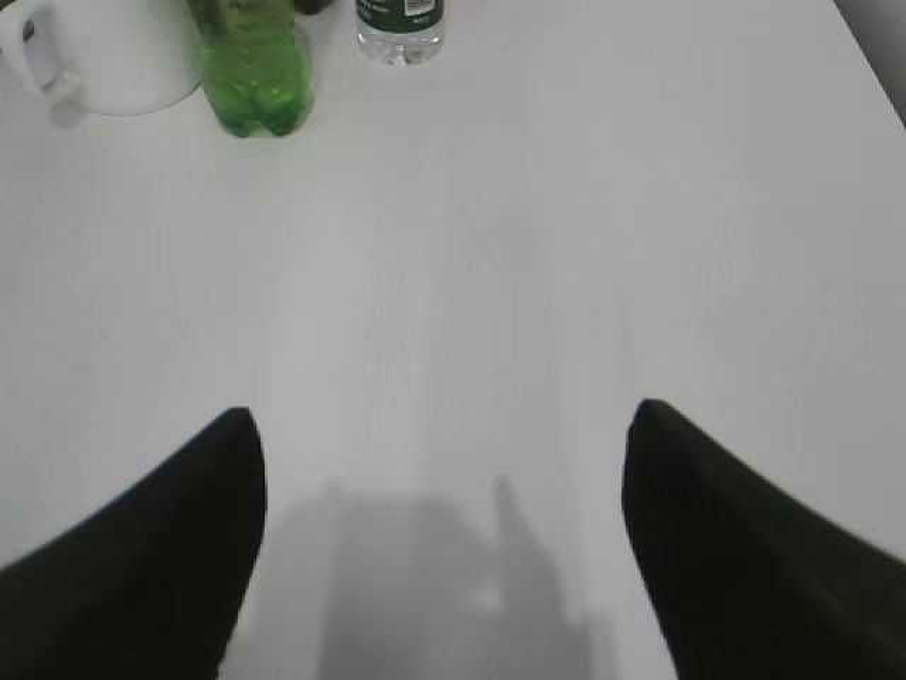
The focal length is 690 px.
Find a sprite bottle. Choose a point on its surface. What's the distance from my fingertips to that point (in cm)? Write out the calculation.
Where the fingertips would meet: pixel (449, 460), depth ≈ 12.1 cm
Sprite bottle: pixel (256, 72), depth ≈ 36.6 cm
Ahead = object depth - fingertip depth = 36.6 - 12.1 = 24.5 cm
Right of the fingertips ≈ -10.3 cm
Down from the fingertips ≈ -15.2 cm
Straight-line distance = sqrt(ahead^2 + right^2 + down^2) = sqrt(24.5^2 + (-10.3)^2 + (-15.2)^2) = 30.6 cm
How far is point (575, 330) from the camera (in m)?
0.329
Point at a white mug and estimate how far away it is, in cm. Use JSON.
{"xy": [106, 58], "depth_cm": 37.2}
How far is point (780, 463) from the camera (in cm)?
29.4
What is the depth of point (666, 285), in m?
0.344
